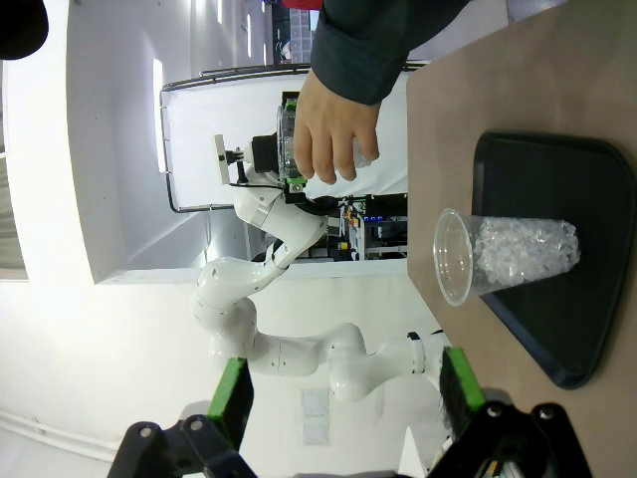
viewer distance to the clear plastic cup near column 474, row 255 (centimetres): 29.0
